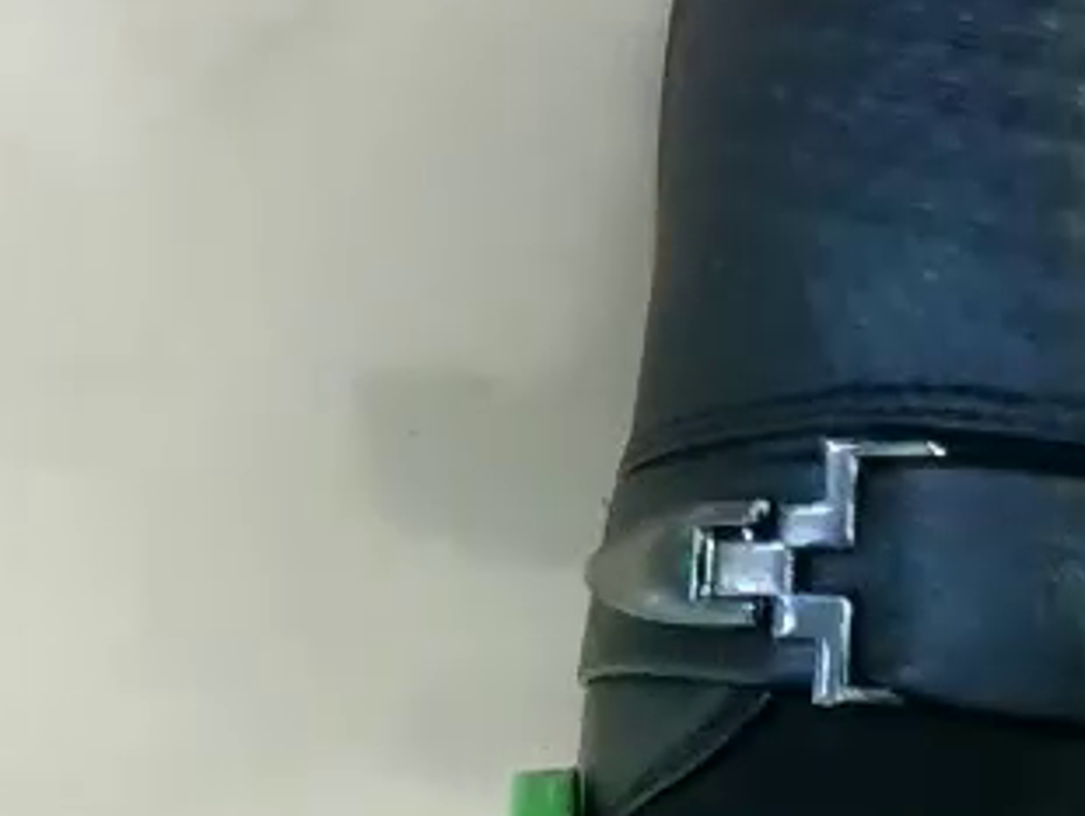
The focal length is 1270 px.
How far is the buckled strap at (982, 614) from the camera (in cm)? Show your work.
True size ≈ 2.1 cm
Endpoints: (970, 707), (1002, 471)
Size in the image = sqrt((1002 - 970)^2 + (707 - 471)^2) = 238 px
Distance = focal length * true size / size in the image = 1270 * 2.1 / 238 = 11.2 cm
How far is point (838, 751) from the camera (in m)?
0.114
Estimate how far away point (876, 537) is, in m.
0.113
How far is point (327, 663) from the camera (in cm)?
23.7
